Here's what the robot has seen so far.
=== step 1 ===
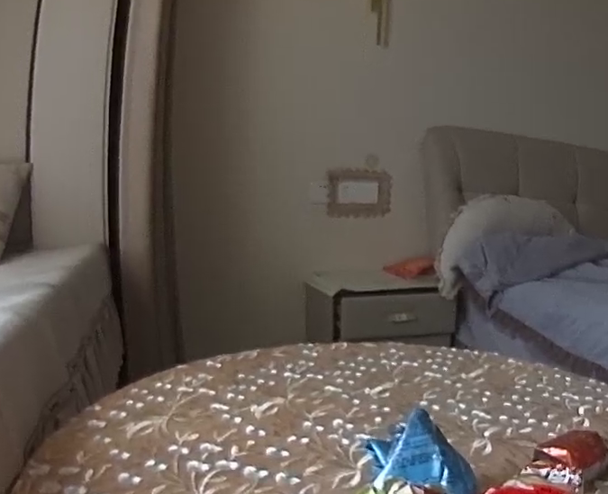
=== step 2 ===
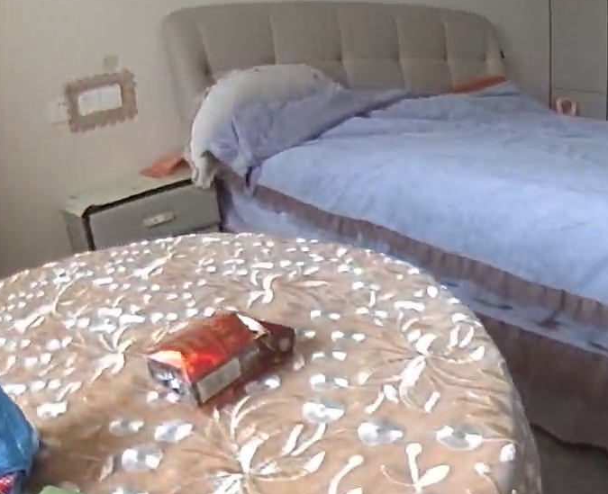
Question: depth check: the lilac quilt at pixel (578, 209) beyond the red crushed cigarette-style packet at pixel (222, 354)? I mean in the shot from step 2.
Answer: yes

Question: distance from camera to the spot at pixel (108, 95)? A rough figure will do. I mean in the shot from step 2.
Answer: ~2.0 metres

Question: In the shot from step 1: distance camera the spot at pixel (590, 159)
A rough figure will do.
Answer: ~2.4 metres

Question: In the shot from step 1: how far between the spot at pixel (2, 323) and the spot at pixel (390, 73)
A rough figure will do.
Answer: ~1.9 metres

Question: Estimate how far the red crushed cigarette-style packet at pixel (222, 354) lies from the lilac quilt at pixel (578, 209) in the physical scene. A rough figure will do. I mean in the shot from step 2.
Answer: ~0.8 metres

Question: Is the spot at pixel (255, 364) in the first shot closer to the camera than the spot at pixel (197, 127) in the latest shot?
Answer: yes

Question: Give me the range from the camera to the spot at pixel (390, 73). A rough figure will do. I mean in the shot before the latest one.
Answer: ~2.2 metres

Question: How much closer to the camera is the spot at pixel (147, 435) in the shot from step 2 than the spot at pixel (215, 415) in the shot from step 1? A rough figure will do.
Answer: 0.3 metres

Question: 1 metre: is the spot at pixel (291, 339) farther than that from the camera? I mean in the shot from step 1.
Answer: yes

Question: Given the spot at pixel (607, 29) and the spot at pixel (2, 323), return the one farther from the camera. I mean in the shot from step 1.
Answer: the spot at pixel (607, 29)

